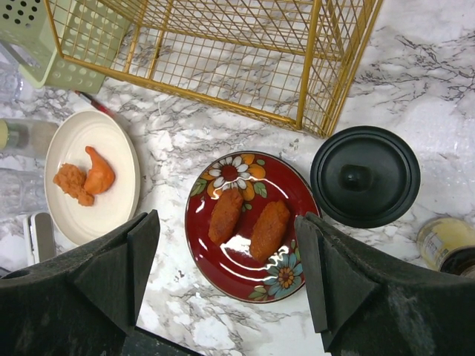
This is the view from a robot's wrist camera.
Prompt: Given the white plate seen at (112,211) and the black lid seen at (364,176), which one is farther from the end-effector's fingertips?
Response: The white plate.

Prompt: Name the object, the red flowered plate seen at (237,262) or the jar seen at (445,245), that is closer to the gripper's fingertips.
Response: The jar.

